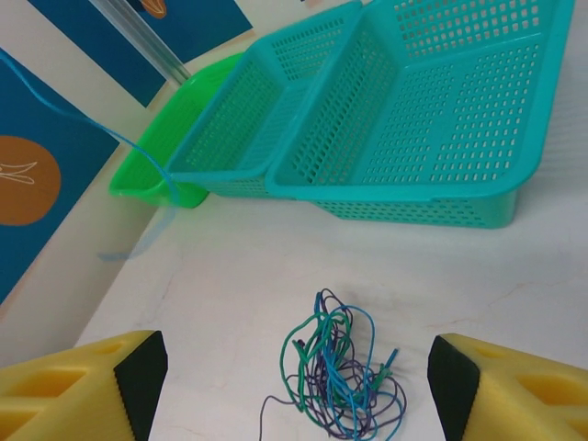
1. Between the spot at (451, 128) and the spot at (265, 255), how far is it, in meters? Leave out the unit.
0.285
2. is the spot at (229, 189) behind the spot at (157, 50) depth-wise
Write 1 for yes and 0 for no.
0
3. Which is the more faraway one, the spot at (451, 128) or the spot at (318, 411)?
spot at (451, 128)
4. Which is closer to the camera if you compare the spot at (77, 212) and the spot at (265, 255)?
spot at (265, 255)
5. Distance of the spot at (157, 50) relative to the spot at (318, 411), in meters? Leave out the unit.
0.834
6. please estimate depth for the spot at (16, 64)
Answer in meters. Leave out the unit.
0.650
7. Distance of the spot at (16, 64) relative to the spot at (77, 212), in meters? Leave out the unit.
0.285
